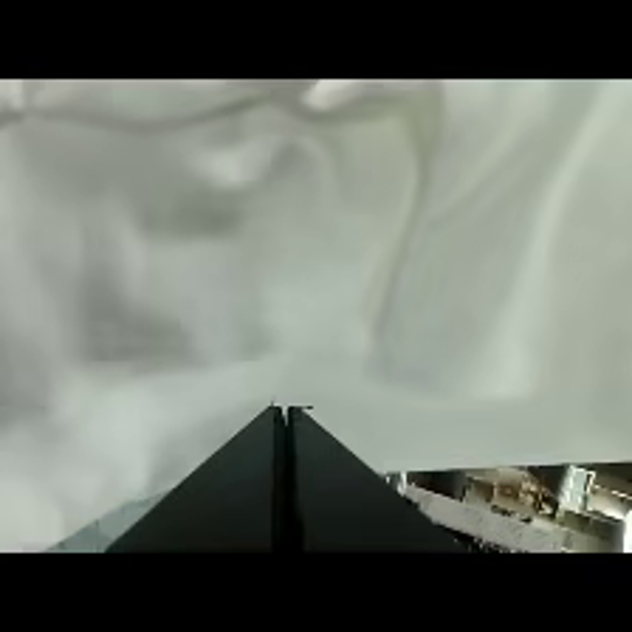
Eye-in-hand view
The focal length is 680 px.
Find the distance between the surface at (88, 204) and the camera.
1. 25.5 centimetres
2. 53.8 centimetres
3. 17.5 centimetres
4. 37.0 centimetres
3
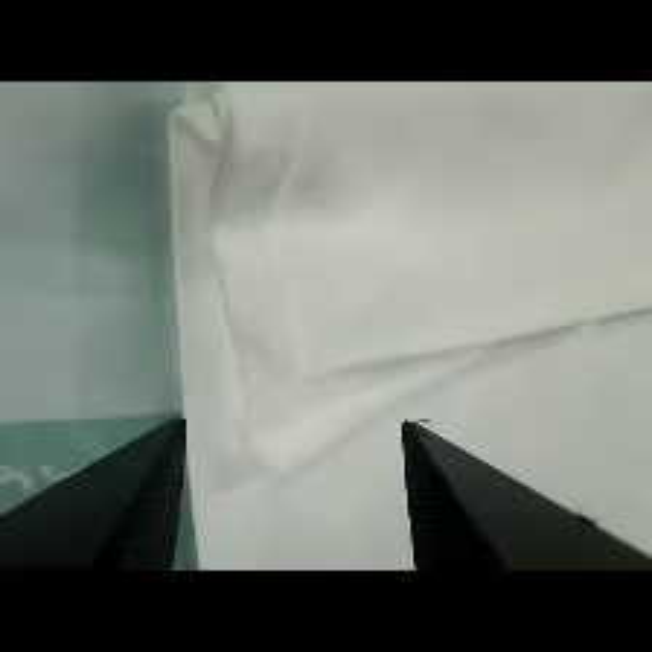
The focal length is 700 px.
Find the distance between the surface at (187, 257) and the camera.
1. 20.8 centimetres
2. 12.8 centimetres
1
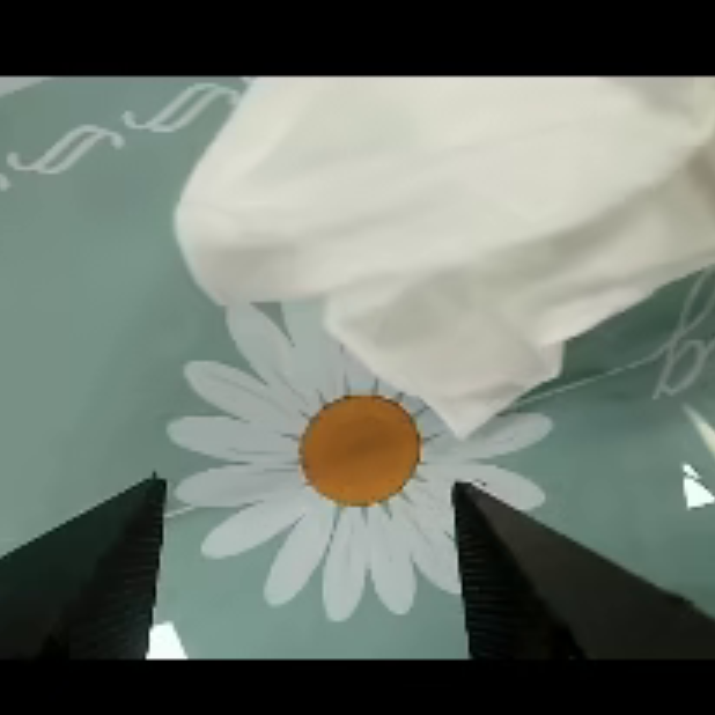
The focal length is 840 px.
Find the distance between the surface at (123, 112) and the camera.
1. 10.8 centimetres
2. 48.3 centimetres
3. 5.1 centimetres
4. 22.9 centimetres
4
